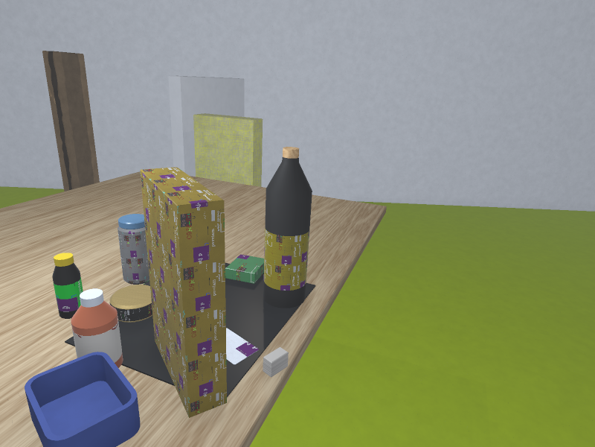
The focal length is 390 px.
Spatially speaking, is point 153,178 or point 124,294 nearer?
point 153,178

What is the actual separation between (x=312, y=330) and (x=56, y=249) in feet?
2.284

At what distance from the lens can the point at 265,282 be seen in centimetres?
79.5

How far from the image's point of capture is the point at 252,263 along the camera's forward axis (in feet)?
2.995

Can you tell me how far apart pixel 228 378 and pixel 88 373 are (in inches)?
7.83

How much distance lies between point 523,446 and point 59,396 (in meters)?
1.529

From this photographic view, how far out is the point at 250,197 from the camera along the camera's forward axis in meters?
1.502

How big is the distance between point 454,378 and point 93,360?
5.192ft

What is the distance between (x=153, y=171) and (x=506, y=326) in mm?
2132

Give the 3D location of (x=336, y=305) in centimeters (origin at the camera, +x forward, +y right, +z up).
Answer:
(222.2, 22.0, -46.3)

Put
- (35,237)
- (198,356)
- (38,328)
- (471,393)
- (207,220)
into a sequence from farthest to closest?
(471,393), (35,237), (38,328), (198,356), (207,220)

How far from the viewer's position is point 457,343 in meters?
1.950

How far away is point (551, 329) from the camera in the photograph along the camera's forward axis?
6.917 feet

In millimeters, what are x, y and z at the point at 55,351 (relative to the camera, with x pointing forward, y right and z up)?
(640, -392, -207)

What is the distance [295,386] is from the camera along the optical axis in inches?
63.98

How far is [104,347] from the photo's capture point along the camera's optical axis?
0.576 metres

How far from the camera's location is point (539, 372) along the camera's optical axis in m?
1.779

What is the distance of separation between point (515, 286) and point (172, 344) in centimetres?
256.7

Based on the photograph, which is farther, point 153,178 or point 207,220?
point 153,178

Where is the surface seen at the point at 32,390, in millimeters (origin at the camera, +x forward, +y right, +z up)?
(509, -342, -215)

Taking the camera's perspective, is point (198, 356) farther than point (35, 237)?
No

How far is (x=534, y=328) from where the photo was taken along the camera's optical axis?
6.912 ft

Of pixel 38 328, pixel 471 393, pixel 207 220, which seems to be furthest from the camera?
pixel 471 393
